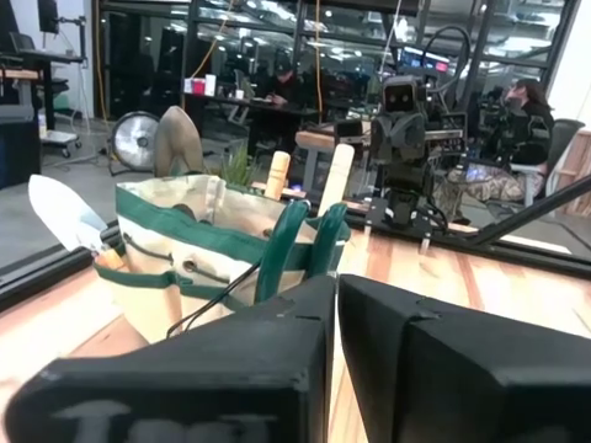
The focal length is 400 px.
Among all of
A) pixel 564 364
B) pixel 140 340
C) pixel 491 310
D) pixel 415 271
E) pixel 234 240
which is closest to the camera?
pixel 564 364

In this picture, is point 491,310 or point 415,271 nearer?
point 491,310

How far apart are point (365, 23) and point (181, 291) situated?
4.21m

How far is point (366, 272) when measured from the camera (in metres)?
0.58

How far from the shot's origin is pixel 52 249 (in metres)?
2.20

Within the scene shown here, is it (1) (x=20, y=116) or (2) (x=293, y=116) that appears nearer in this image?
(1) (x=20, y=116)

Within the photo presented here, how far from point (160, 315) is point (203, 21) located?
15.132 ft

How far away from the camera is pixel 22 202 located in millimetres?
2758

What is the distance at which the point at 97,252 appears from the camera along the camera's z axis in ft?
1.04

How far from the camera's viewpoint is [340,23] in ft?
13.01

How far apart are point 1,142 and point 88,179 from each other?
64.4cm

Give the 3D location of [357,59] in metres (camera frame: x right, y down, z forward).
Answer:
(0.616, -1.598, 3.938)

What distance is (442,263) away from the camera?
652mm

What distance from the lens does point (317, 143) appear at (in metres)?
2.00

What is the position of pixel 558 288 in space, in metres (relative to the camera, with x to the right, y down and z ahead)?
(0.414, 0.106, 0.615)

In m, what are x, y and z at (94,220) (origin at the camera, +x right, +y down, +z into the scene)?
(-0.162, 0.000, 0.322)

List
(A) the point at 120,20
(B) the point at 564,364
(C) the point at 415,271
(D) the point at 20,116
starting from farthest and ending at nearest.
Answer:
(A) the point at 120,20, (D) the point at 20,116, (C) the point at 415,271, (B) the point at 564,364

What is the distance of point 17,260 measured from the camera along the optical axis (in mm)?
2044

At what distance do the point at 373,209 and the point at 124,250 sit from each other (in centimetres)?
56.1

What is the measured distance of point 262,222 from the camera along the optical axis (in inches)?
15.18

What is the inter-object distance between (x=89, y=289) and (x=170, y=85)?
14.729 ft

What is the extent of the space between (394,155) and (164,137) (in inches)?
14.34

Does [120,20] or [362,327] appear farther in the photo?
[120,20]
